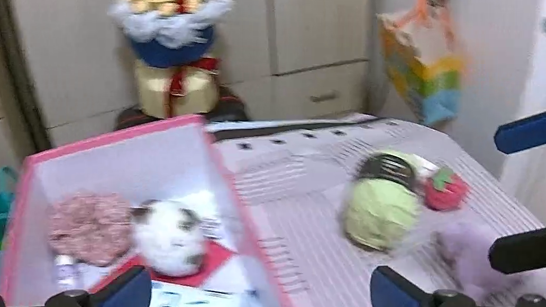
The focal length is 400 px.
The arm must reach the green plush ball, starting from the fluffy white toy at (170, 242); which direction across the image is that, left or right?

right

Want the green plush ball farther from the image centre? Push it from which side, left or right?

left

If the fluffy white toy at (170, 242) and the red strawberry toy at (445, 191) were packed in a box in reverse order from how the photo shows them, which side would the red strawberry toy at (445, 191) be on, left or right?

left

